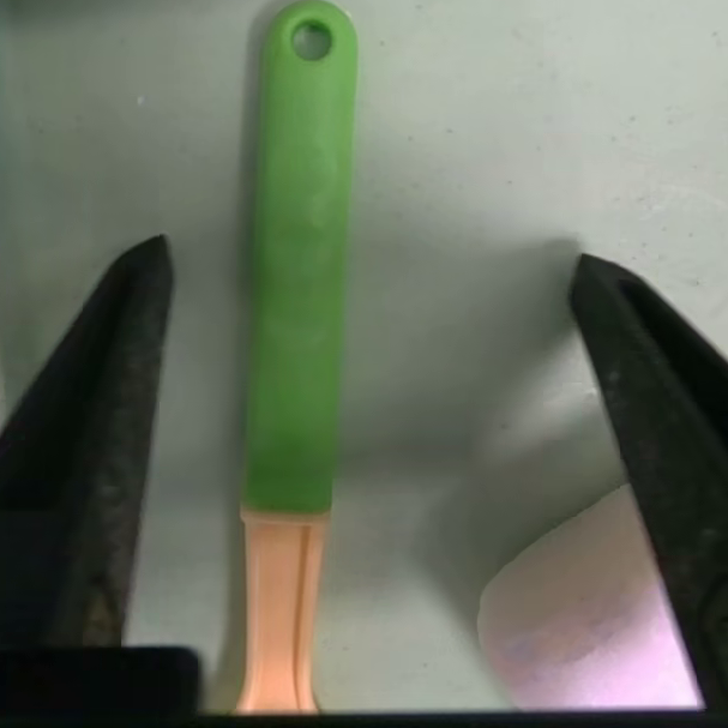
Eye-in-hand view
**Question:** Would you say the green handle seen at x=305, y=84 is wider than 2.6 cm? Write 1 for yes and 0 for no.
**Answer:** 0

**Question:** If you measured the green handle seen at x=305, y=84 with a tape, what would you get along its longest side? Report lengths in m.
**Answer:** 0.081 m

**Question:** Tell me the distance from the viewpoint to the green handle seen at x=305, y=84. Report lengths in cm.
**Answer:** 11.8 cm

